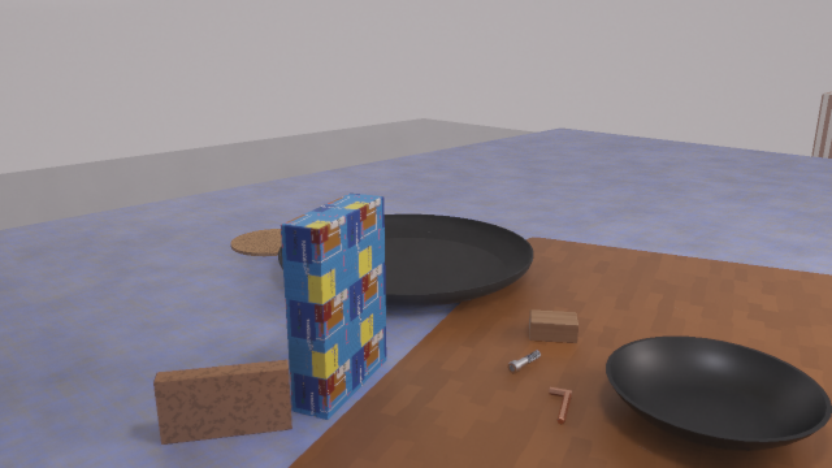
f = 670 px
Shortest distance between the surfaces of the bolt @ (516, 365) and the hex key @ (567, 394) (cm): 3.1
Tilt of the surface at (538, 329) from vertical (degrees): 2
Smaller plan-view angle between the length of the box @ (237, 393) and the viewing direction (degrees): 78
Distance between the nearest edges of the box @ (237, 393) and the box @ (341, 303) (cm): 0.8
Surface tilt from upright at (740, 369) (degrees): 49
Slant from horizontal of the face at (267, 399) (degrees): 90
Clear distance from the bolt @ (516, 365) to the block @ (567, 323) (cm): 3.0
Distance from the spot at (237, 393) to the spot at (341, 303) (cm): 8.5
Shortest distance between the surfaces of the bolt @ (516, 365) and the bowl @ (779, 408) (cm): 6.2
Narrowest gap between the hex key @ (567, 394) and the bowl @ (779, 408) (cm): 3.0
